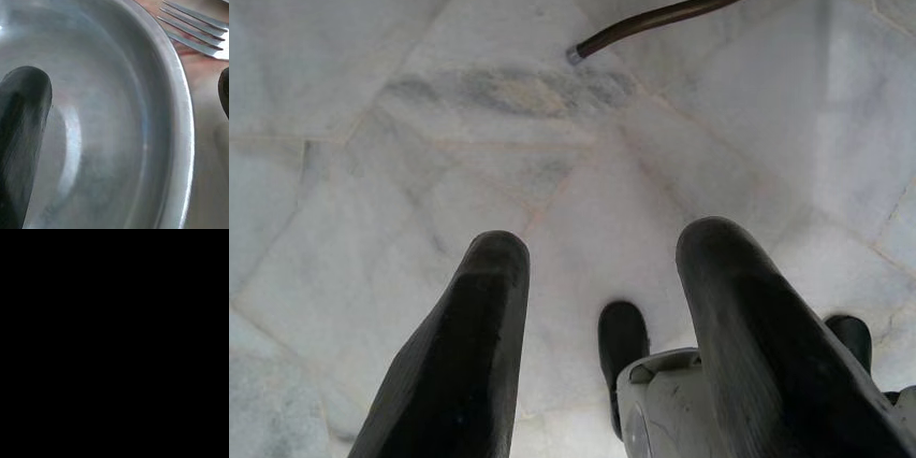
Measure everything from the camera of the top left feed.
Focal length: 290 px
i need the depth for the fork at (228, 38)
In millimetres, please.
123
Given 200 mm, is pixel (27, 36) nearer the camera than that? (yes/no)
yes
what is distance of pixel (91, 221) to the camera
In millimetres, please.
104
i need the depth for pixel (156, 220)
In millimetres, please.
84
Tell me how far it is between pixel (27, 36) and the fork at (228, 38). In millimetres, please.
105
